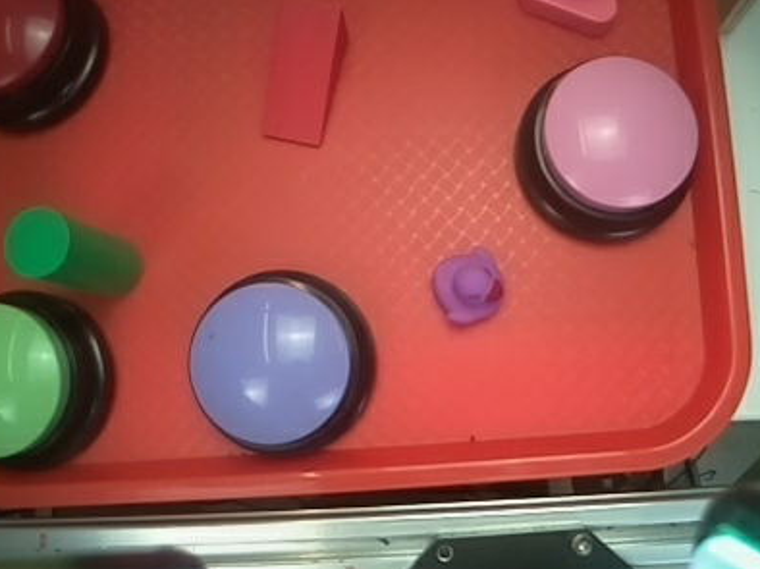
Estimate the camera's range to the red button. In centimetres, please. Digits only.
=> 28.2
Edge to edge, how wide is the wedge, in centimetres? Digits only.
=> 3.4
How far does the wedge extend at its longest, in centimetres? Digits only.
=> 7.1
